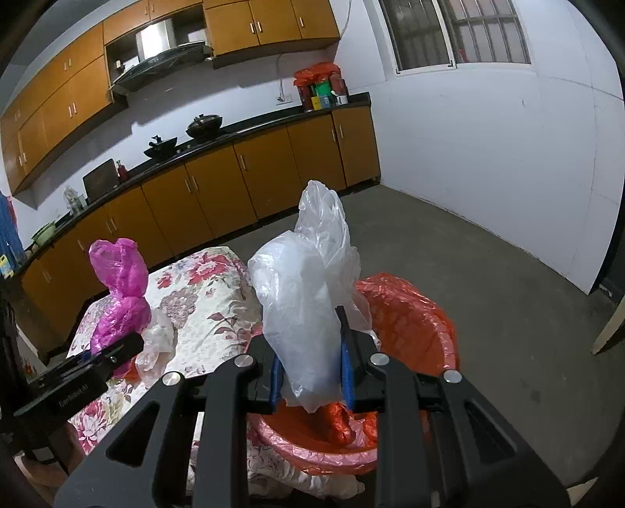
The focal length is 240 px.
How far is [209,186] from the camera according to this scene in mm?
1600

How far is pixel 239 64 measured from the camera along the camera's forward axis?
164.9 cm

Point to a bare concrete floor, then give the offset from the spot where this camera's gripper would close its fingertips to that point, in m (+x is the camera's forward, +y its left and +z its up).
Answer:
(488, 274), offset (0.799, -0.848, -0.060)

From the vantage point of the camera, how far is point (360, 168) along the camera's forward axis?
77.85 inches

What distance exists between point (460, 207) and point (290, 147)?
129.4 cm

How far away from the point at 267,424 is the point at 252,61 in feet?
8.28

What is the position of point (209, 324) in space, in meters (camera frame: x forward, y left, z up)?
(0.376, 0.176, -0.120)

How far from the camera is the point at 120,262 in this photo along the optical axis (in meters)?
0.16

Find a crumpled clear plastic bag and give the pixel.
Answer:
[309, 289]

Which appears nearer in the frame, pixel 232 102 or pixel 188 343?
pixel 188 343

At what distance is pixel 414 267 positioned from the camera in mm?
1120

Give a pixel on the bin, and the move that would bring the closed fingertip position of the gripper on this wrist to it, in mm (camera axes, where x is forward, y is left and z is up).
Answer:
(406,313), offset (207, -142, -52)

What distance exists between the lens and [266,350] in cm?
8.8

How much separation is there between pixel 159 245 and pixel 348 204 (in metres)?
1.56

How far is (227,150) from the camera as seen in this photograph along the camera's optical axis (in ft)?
5.03

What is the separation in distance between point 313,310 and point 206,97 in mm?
2361

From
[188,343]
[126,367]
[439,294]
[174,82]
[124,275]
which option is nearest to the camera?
[126,367]

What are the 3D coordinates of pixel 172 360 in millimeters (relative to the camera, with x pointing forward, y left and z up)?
(321, 229, -175)

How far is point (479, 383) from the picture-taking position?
0.56 metres

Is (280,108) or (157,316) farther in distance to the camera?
(280,108)
